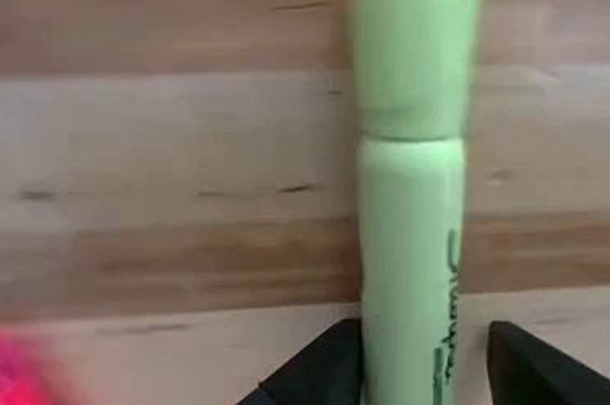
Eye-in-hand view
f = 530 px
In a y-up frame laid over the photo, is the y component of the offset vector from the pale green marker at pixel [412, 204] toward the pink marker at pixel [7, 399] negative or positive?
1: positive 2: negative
2

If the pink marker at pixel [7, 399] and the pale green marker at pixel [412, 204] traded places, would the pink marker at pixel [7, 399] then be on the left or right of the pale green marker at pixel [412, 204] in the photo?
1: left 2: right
2

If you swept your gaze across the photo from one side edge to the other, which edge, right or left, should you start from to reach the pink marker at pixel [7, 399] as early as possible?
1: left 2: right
1

